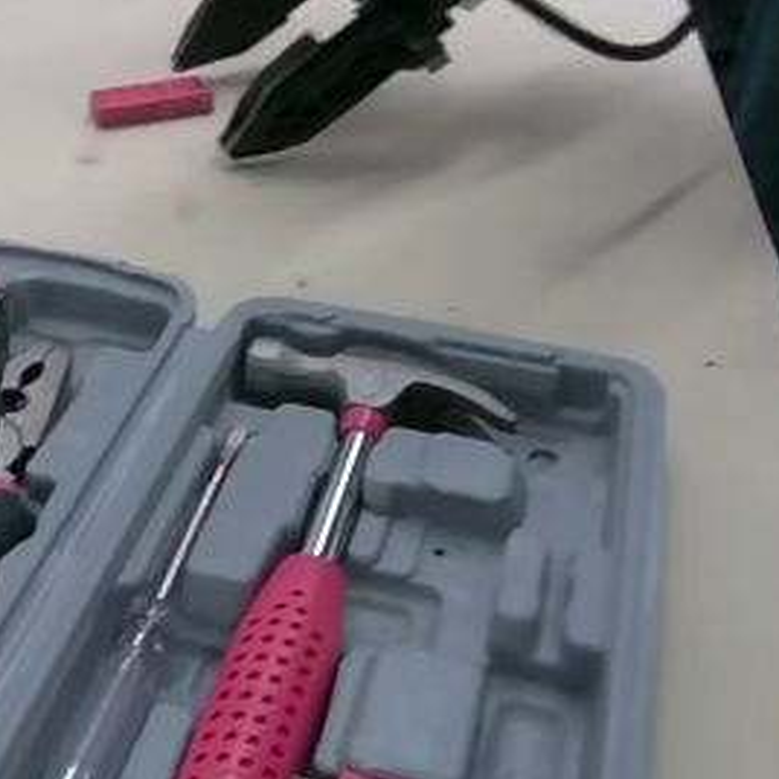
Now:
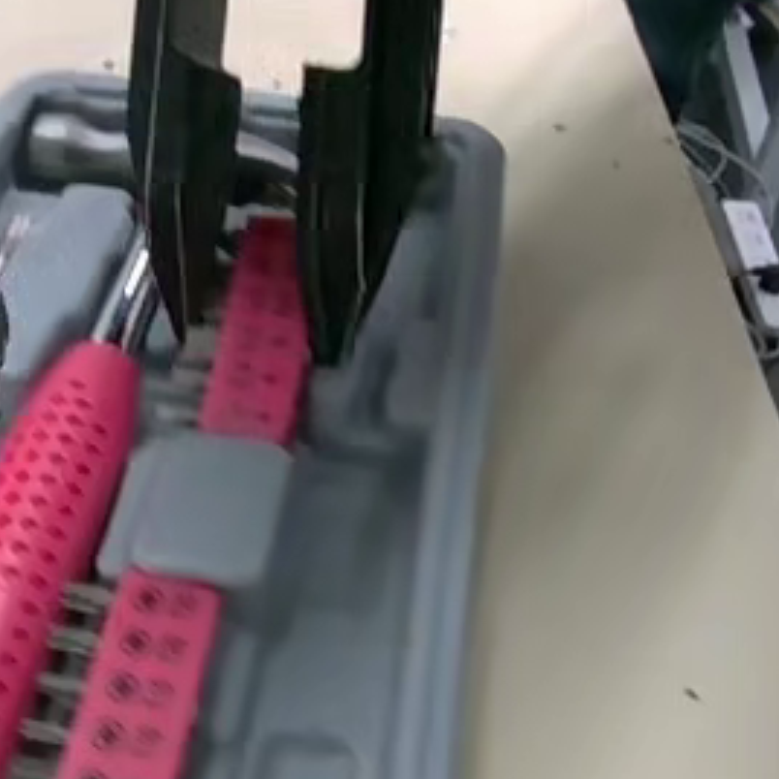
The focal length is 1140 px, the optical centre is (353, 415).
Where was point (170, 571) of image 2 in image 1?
[380, 772]
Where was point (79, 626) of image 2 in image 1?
out of view
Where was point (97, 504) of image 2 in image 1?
[315, 704]
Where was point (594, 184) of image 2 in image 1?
[744, 411]
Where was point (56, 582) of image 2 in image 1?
[283, 775]
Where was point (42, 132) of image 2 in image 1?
[257, 352]
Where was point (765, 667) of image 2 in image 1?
out of view
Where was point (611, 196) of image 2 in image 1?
[761, 423]
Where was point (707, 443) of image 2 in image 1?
out of view
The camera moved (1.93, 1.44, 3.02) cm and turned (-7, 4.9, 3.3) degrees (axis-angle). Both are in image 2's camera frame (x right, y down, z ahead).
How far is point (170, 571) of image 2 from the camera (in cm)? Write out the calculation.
Match in image 1: (380, 772)
Lens distortion: small
Corrected for the turn = (380, 772) rotated by (7, -4.9, -3.3) degrees = (299, 625)
Shift in x = 299 - 170 = 129 px
Pixels from centre = 299 - 353 = -54 px
Depth = (focal length · move right - pixels from centre · move ahead) / shift = (1140 · 1.93 - (-54) · 3.02) / 129 = (2200.2 - (-163.08)) / 129 = 2363.28 / 129 = 18.3 cm
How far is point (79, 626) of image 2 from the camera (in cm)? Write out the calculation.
Match in image 1: out of view, so can't triangulate
Depth by eye ≈ 17.9 cm
